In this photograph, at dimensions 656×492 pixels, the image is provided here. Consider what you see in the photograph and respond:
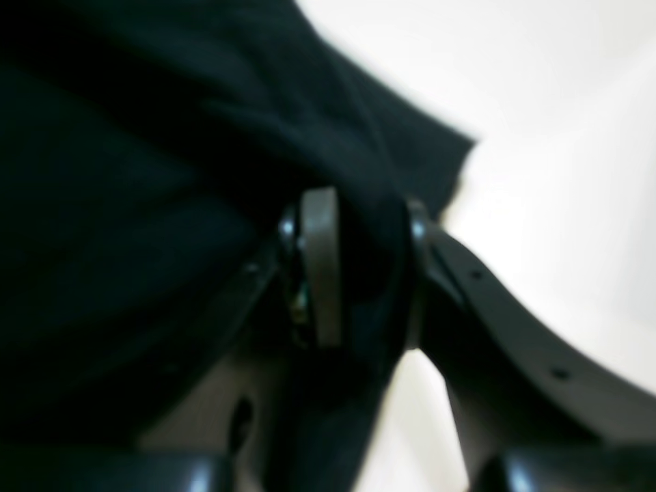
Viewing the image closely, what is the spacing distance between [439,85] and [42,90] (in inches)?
5.74

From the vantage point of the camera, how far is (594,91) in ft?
0.674

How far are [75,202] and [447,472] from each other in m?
0.146

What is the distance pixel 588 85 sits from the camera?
205mm

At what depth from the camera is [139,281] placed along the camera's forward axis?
0.355 ft

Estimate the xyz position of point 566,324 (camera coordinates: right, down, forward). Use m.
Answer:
(0.111, 0.036, 0.163)

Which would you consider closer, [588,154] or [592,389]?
[592,389]

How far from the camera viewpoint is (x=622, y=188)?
19.6 centimetres

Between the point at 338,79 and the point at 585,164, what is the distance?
0.146m

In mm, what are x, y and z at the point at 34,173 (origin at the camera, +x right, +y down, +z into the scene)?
(-79, -20, 110)

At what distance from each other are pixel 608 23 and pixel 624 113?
6.7 centimetres

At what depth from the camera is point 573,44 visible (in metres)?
0.208

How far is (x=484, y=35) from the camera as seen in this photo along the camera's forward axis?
0.607 feet

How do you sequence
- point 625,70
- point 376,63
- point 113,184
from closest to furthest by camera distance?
point 113,184, point 376,63, point 625,70

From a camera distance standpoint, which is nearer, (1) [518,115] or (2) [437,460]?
(2) [437,460]

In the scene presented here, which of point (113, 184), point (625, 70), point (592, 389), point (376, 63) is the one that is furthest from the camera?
point (625, 70)

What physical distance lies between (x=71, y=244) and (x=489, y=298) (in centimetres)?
10.7

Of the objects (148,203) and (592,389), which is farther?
(148,203)

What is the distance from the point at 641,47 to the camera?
0.234 meters

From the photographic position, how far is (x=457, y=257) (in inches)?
3.40

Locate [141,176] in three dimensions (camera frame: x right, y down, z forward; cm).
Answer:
(-5.5, -2.1, 11.8)

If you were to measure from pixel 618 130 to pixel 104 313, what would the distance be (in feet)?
0.874

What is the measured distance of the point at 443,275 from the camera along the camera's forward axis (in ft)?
0.272
